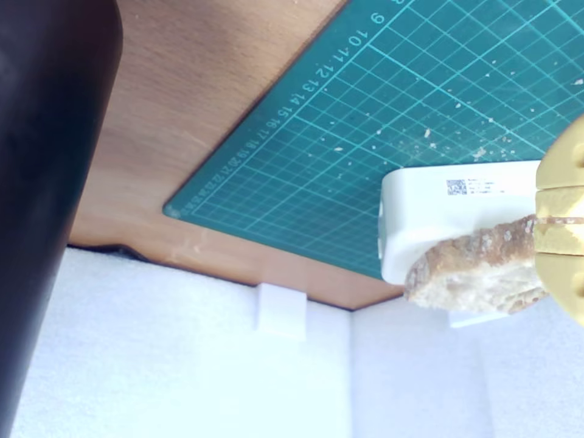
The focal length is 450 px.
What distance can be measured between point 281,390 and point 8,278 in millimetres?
512

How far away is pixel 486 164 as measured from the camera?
1.148ft

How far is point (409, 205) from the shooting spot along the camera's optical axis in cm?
34.5

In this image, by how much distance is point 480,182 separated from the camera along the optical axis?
34.4 cm

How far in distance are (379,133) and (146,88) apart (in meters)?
0.162

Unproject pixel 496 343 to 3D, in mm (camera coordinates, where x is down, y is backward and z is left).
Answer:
(135, -494, -221)

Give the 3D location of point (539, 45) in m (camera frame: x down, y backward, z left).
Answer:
(-0.095, -0.255, -0.136)

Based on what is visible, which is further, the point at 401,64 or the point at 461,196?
the point at 461,196

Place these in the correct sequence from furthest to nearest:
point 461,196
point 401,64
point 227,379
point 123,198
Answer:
1. point 227,379
2. point 123,198
3. point 461,196
4. point 401,64

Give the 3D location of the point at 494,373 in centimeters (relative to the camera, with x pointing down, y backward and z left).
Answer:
(16.6, -48.6, -21.7)

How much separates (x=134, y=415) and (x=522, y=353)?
414 mm

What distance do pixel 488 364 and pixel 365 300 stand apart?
209 mm

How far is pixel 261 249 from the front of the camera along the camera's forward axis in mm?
525

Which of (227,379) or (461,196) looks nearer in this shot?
(461,196)

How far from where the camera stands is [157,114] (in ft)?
1.057

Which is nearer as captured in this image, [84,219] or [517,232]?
[517,232]

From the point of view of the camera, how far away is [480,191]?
1.119 feet

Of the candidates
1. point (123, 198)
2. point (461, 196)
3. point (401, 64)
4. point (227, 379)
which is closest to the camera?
point (401, 64)

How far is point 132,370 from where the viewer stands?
19.71 inches

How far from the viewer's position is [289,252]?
53.0 cm

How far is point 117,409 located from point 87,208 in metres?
0.216

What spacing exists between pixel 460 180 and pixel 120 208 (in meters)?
0.318

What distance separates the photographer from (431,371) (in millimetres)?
555
